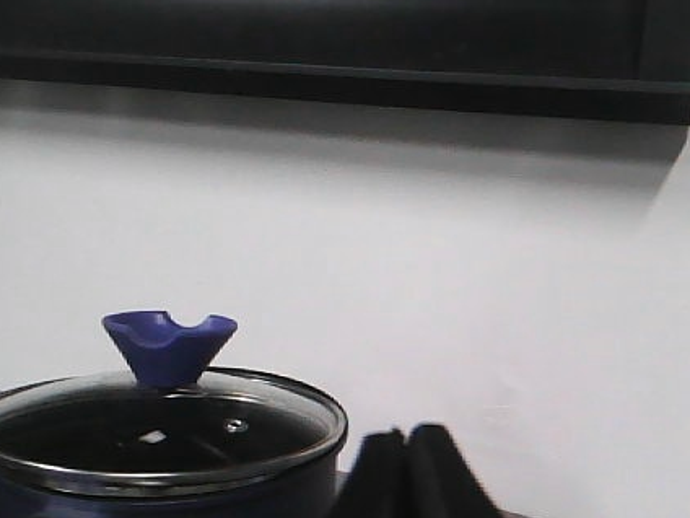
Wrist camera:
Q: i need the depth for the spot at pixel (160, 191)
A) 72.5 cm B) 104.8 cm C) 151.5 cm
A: A)
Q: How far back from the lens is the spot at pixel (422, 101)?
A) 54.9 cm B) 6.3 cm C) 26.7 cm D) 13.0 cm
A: A)
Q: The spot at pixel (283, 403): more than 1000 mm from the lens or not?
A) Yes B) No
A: B)
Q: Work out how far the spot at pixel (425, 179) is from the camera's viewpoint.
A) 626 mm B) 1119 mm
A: A)
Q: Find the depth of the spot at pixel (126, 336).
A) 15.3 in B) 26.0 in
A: A)
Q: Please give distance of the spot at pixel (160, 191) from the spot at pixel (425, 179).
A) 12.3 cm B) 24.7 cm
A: B)
